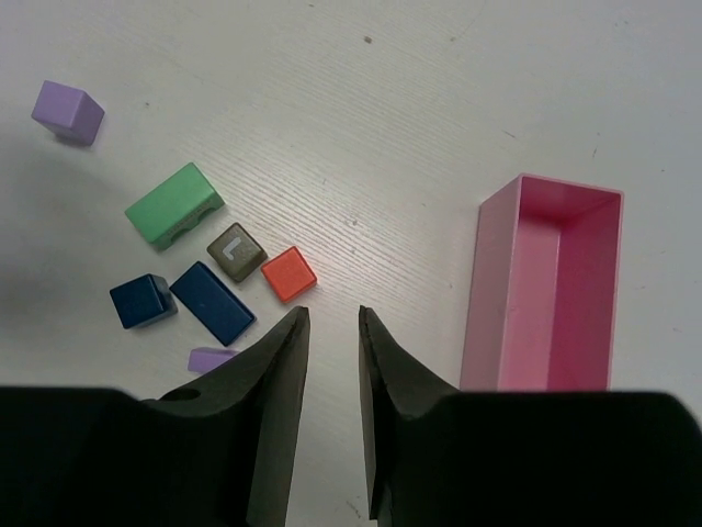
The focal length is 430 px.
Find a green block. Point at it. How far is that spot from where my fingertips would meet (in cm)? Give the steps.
Where the fingertips would meet: pixel (333, 317), depth ≈ 14.9 cm
Green block: pixel (173, 208), depth ≈ 30.0 cm
Forward = object depth - fingertip depth = 30.0 - 14.9 = 15.1 cm
Right of the fingertips ≈ -11.8 cm
Down from the fingertips ≈ -6.0 cm
Total distance = sqrt(forward^2 + right^2 + down^2) = sqrt(15.1^2 + (-11.8)^2 + (-6.0)^2) = 20.1 cm
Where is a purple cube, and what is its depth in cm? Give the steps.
Pixel: (64, 109)
Edge pixels: (59, 136), (77, 89)
Size in pixels = sqrt((77 - 59)^2 + (136 - 89)^2) = 50 px
Physical size ≈ 3.8 cm
Distance from the camera = focal length * physical size / size in pixels = 430 * 3.8 / 50 = 32.7 cm
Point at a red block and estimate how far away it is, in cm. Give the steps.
Pixel: (289, 273)
Edge pixels: (277, 256), (301, 294)
Size in pixels = sqrt((301 - 277)^2 + (294 - 256)^2) = 45 px
Physical size ≈ 3.2 cm
Distance from the camera = focal length * physical size / size in pixels = 430 * 3.2 / 45 = 30.6 cm
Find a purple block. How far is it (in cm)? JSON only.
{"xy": [205, 359], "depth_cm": 29.0}
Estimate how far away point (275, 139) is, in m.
0.343
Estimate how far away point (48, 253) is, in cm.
31.7
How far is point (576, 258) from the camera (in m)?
0.326
